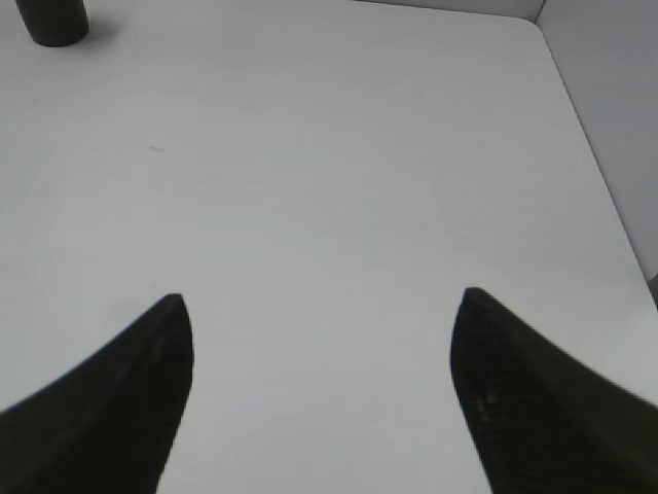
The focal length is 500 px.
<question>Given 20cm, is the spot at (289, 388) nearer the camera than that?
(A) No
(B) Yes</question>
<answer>(A) No</answer>
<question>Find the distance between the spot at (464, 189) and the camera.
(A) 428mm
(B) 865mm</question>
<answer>(A) 428mm</answer>
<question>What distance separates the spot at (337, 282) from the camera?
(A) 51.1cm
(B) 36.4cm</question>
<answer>(B) 36.4cm</answer>
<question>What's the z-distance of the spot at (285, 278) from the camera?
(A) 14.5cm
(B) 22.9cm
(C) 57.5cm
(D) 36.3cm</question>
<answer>(D) 36.3cm</answer>
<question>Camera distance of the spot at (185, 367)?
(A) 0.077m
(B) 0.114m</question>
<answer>(B) 0.114m</answer>
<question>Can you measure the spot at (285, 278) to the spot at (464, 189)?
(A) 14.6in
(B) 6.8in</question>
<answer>(B) 6.8in</answer>
